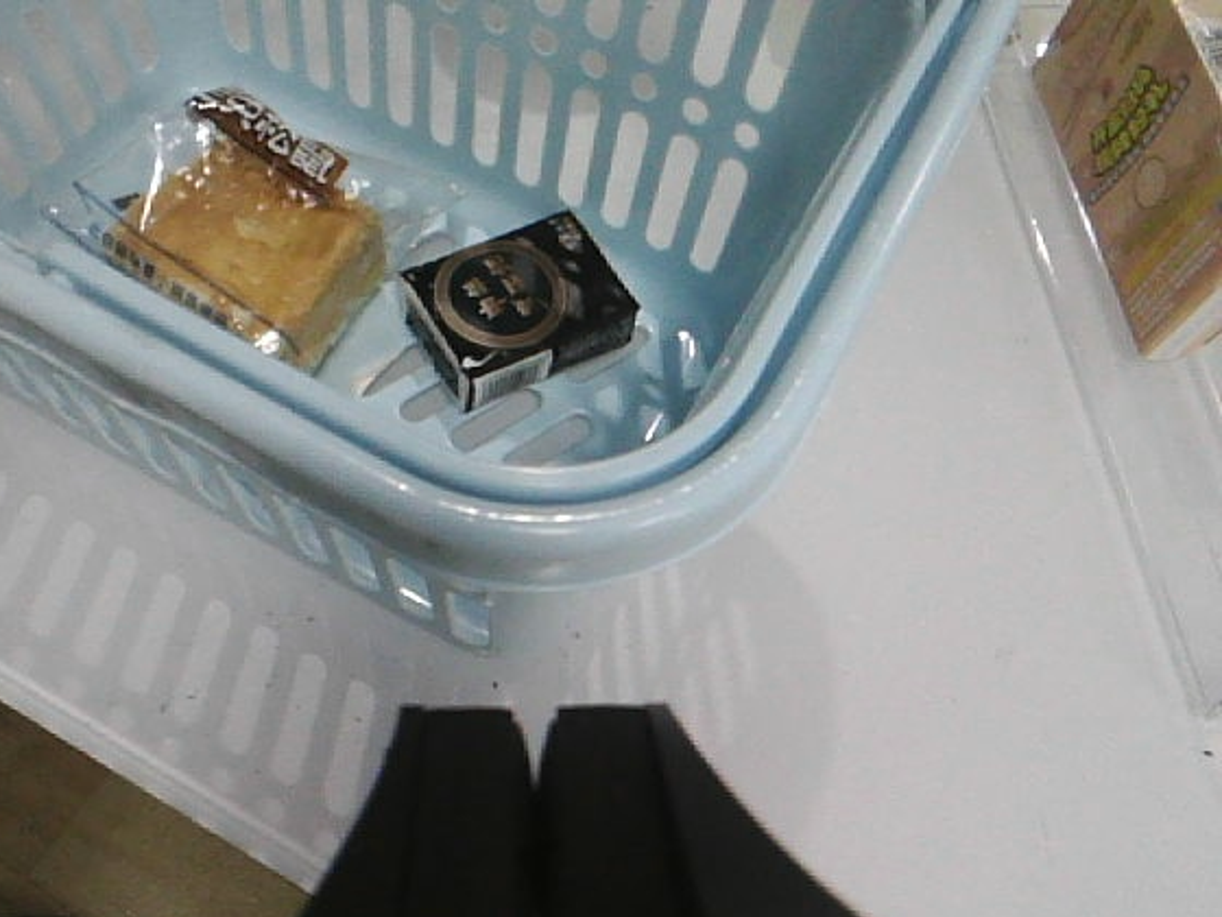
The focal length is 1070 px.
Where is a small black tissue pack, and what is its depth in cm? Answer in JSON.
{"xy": [518, 306], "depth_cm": 39.7}
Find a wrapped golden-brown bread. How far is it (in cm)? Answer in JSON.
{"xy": [252, 245], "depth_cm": 37.4}
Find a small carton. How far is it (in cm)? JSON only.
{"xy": [1135, 164], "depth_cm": 42.3}
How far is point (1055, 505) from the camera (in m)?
0.406
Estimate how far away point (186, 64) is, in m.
0.451
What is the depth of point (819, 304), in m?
0.211
